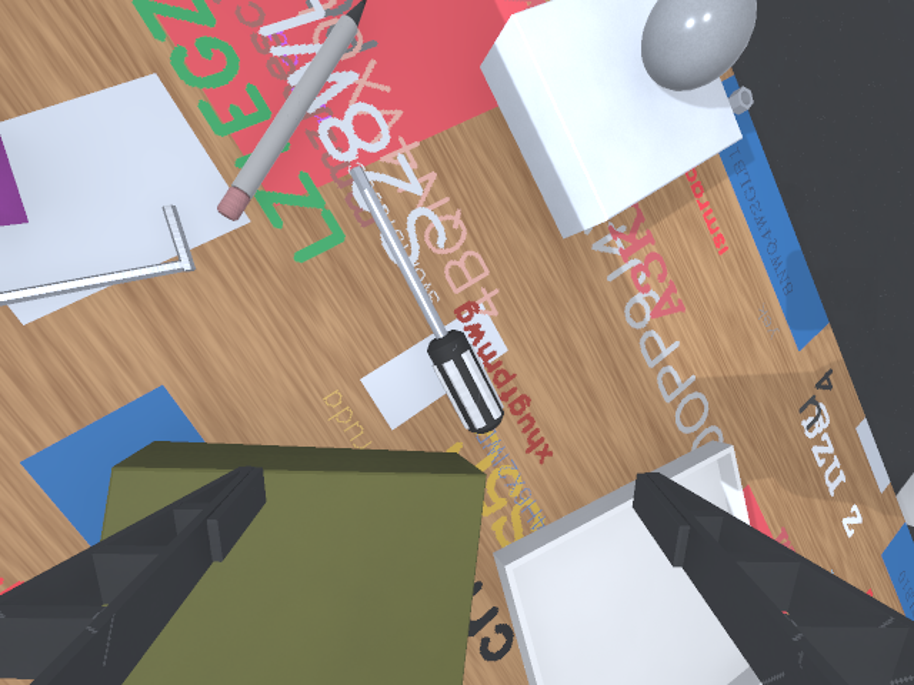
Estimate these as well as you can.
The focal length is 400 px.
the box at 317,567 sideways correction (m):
0.05 to the left
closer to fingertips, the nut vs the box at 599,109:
box
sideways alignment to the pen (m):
0.07 to the left
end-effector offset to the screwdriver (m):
0.00 to the left; 0.02 up; 0.07 forward
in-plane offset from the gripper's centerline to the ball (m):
0.10 to the right; 0.14 up
